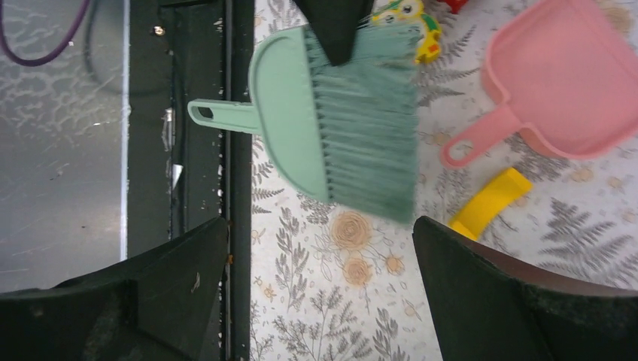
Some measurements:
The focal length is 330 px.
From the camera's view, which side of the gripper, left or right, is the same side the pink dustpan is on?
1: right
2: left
1

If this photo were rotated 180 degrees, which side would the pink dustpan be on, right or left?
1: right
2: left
2

